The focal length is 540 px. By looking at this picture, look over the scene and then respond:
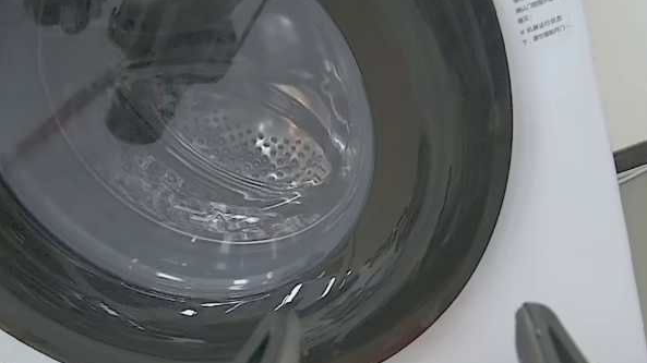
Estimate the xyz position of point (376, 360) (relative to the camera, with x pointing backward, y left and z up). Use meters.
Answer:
(-0.456, -0.046, -0.155)

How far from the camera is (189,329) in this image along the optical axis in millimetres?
482

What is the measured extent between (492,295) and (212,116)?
27.5 cm

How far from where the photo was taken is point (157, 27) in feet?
1.398

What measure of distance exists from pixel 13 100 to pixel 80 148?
0.059 meters

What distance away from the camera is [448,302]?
423mm

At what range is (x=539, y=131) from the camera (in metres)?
0.369

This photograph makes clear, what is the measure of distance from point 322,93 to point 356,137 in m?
0.046

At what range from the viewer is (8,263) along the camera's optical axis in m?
0.477

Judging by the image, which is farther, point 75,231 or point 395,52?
point 75,231

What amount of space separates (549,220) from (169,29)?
31.9cm

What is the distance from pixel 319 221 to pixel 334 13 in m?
0.177

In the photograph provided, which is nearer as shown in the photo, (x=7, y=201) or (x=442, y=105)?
(x=442, y=105)

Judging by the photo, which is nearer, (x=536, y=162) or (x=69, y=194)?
(x=536, y=162)

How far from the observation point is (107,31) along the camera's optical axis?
429 millimetres

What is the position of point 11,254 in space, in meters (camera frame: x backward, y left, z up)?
(-0.477, 0.256, -0.062)

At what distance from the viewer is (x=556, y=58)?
0.347 meters

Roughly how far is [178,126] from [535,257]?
1.017ft

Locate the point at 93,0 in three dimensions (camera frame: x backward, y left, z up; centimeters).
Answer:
(-41.2, 15.9, 12.6)

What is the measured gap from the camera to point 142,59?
1.453ft

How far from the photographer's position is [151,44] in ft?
1.426
